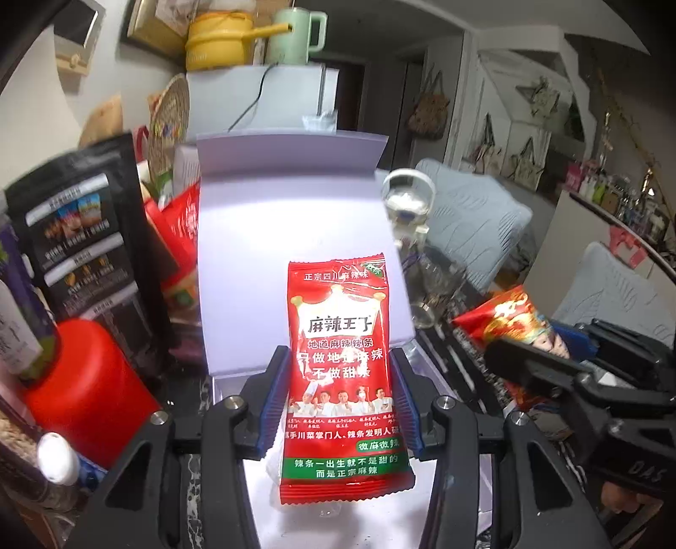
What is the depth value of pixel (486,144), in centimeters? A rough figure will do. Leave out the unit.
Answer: 153
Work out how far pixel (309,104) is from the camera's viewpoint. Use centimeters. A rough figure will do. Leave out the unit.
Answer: 70
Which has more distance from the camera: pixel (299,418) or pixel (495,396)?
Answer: pixel (495,396)
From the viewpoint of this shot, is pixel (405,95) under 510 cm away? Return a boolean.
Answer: True
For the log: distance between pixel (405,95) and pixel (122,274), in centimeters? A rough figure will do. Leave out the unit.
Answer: 319
